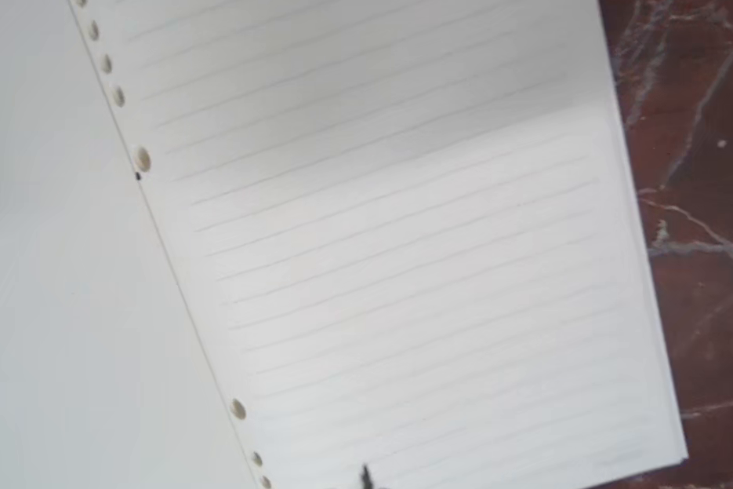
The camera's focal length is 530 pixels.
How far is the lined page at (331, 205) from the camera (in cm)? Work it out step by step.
Real size ≈ 15.0 cm
Opposite edges: (173, 263), (614, 103)
Size in the image = √((614 - 173)² + (263 - 103)²) = 469 px
Distance = focal length × real size / size in the image = 530 × 15.0 / 469 = 17.0 cm
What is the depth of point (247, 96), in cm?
16.7
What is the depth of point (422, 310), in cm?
18.1
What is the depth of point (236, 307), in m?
0.184
